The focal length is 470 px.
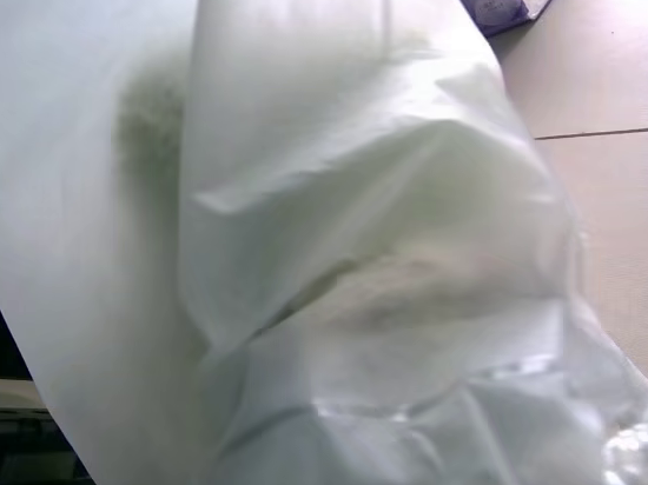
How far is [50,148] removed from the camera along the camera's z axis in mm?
158

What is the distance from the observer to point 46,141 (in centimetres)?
15.8

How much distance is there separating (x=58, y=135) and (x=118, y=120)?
0.021 metres

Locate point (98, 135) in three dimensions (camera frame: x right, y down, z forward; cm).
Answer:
(-7.9, -3.7, 16.1)

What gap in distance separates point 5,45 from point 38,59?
0.011 metres

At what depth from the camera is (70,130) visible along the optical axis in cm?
16.0

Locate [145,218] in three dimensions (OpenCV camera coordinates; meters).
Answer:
(-0.061, -0.008, 0.158)

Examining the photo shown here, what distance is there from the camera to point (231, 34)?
143 mm

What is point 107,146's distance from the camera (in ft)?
0.527

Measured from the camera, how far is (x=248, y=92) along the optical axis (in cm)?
14.5

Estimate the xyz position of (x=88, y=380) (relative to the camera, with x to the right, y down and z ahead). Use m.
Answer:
(-0.074, 0.044, 0.148)

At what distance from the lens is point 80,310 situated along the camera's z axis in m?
0.150

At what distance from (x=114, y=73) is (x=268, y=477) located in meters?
0.143

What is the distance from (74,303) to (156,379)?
0.118 ft

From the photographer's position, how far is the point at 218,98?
0.144m

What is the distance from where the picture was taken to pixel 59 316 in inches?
5.85

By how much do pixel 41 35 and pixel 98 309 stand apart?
0.329ft

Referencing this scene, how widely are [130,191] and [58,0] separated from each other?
77 millimetres
